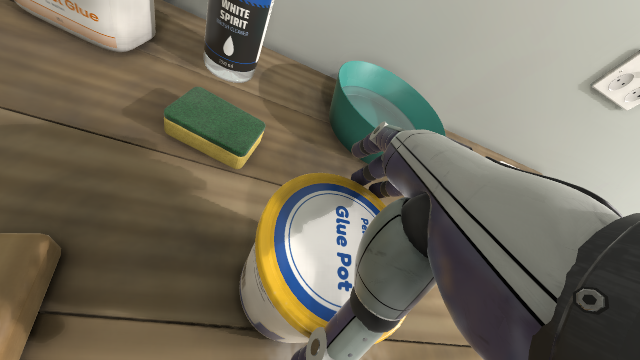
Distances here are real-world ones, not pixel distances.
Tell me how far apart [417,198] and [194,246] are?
214 mm

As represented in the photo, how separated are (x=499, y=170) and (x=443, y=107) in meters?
0.591

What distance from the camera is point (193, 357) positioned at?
18.4cm

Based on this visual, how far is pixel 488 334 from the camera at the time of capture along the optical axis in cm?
5.2

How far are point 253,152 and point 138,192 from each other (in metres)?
0.130

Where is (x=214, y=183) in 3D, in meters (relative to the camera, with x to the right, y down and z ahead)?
(-0.115, 0.004, 0.271)

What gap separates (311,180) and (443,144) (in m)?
0.105

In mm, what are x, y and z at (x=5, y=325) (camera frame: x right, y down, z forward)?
(-173, 80, 136)

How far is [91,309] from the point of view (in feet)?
0.576

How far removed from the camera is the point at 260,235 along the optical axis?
143mm

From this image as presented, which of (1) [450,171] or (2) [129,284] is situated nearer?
(1) [450,171]

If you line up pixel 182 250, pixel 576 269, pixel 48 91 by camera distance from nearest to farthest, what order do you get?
1. pixel 576 269
2. pixel 182 250
3. pixel 48 91

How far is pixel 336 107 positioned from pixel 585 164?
0.832 m

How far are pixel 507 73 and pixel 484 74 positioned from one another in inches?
1.81

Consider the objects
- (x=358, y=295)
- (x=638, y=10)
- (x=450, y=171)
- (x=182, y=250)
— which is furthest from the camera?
(x=638, y=10)

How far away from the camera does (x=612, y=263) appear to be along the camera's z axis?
0.125 ft

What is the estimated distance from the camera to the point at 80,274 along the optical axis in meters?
0.183

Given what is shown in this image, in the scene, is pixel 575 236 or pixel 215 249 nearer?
pixel 575 236

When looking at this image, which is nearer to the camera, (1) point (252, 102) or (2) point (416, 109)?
(1) point (252, 102)

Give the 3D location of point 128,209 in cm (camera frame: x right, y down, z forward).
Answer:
(-17.1, 2.6, 22.1)

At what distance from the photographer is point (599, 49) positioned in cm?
47.3

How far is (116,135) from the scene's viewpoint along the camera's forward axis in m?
0.254

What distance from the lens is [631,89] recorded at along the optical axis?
526 millimetres
